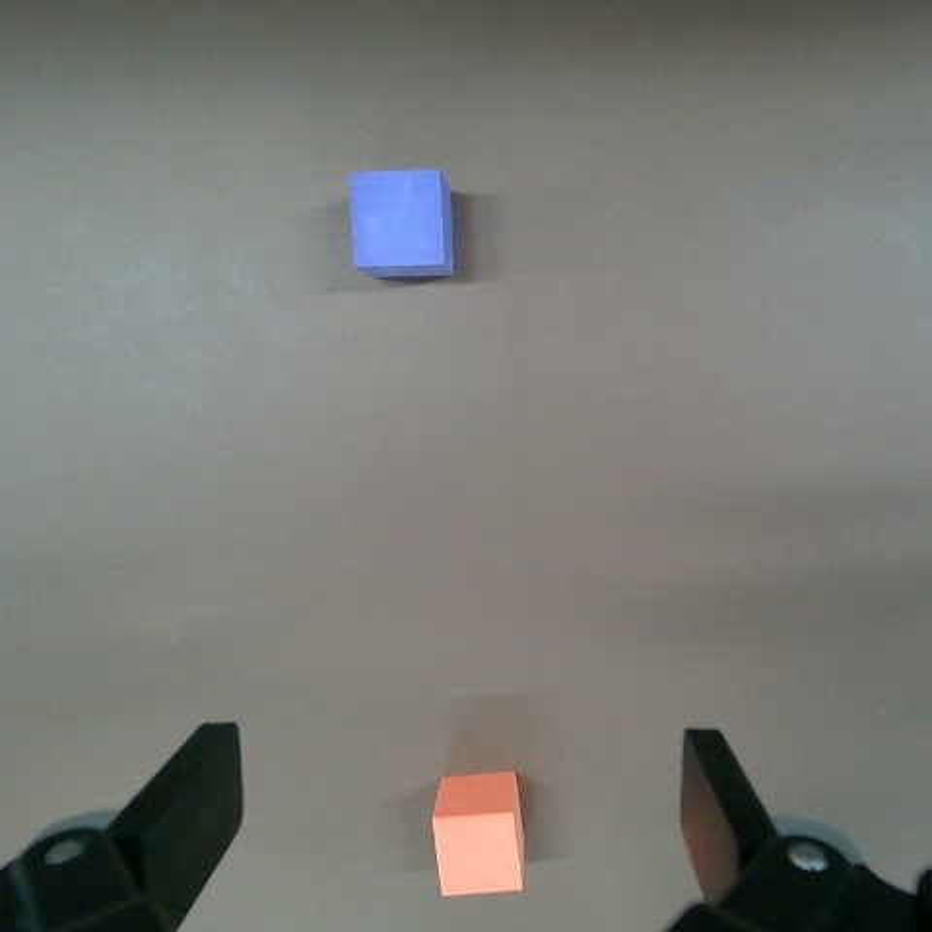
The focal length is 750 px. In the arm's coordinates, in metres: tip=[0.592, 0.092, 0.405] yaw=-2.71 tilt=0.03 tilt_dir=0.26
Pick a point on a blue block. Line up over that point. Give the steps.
Blue block: at (399, 208)
Where the gripper would land: (512, 487)
Offset right in the picture ~ -0.070 m
Offset up in the picture ~ 0.192 m
Picture right, in the arm's axes = (cos(yaw), sin(yaw)) = (cos(-2.71), sin(-2.71)) = (-0.908, -0.418)
Picture up, in the arm's axes = (-sin(yaw), cos(yaw)) = (0.418, -0.908)
Move = offset right * picture right + offset up * picture up = -0.070 * (-0.908, -0.418) + 0.192 * (0.418, -0.908) = (0.144, -0.145) m
Goal = tip + move = (0.592, 0.092) + (0.144, -0.145) = (0.736, -0.053) m
Distance to move = sqrt(0.144**2 + (-0.145)**2) = 0.204 m
Lined up to begin with (within 0.02 m)? 0.204 >= 0.02, so no
